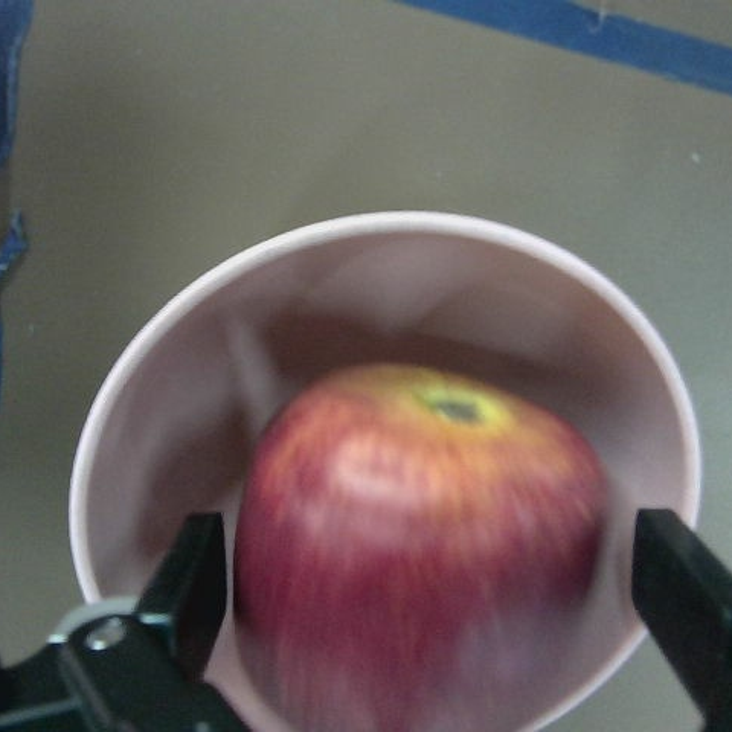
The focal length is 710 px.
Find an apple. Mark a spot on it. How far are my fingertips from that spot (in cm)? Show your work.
Where the fingertips would meet: pixel (426, 536), depth ≈ 15.9 cm
Apple: pixel (421, 514), depth ≈ 12.5 cm
Ahead = object depth - fingertip depth = 12.5 - 15.9 = -3.4 cm
Right of the fingertips ≈ -0.3 cm
Down from the fingertips ≈ -1.2 cm
Total distance = √(ahead² + right² + down²) = √((-3.4)² + (-0.3)² + (-1.2)²) = 3.6 cm
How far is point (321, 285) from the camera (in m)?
0.168
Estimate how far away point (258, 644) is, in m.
0.133
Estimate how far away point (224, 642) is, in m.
0.152
